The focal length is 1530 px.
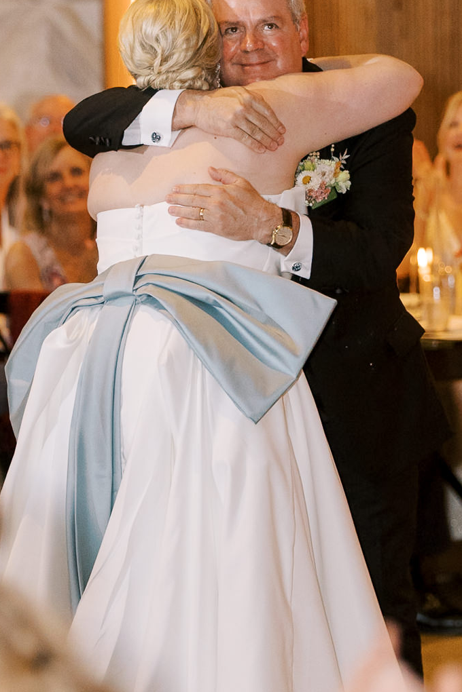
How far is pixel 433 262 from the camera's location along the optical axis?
437 centimetres

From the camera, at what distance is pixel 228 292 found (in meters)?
2.50

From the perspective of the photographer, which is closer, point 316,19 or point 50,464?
point 50,464

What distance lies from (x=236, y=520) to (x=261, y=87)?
748mm

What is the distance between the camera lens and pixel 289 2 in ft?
9.23

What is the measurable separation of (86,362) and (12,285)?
268 cm

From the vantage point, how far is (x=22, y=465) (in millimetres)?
2605

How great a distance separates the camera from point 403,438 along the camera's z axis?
2.90 metres

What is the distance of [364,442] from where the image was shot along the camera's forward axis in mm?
2832

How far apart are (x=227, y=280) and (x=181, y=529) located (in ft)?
1.36

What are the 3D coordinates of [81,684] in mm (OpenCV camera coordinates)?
(-120, 273, 1255)

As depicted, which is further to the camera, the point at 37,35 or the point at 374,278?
the point at 37,35

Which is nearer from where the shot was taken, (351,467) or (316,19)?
(351,467)

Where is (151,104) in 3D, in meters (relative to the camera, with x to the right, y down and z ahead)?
(-0.13, -0.41, 2.56)

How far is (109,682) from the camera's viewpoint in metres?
2.34

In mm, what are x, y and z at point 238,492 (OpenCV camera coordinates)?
(11, 230, 2415)

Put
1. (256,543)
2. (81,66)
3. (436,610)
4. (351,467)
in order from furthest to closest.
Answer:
(81,66) → (436,610) → (351,467) → (256,543)

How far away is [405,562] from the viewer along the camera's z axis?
117 inches

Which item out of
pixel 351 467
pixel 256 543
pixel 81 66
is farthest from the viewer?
pixel 81 66

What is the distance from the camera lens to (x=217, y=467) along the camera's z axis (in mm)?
2425

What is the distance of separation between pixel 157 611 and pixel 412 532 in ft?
2.48

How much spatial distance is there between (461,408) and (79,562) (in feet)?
7.30

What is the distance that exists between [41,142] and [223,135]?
10.1ft
